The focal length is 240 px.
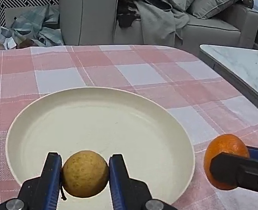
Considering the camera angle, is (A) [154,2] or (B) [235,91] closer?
(B) [235,91]

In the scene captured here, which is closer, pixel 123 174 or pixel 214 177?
pixel 123 174

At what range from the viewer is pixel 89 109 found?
1.004 feet

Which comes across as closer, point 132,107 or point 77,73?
point 132,107

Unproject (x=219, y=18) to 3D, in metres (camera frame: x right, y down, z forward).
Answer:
(0.741, -0.660, 1.681)

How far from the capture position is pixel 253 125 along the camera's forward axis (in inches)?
14.06

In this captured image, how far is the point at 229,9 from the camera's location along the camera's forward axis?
5.352ft

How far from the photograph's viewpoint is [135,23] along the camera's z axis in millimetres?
1168

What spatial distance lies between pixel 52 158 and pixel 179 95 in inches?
12.17

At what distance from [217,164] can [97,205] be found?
112 millimetres

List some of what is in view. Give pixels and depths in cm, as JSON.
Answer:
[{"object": "grey sofa", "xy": [212, 31], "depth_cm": 140.5}, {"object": "round brownish-yellow fruit", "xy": [84, 173], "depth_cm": 11.1}, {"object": "plate", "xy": [182, 150], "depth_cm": 25.7}]

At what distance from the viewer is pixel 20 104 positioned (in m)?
0.301

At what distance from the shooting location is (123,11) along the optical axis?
44.47 inches

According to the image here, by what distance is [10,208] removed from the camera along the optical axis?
0.072m

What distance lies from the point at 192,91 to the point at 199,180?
198 millimetres

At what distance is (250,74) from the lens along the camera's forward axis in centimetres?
80.3

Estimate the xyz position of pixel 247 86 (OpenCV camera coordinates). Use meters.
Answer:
(0.404, -0.059, 0.720)

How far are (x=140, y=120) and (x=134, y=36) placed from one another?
970 millimetres
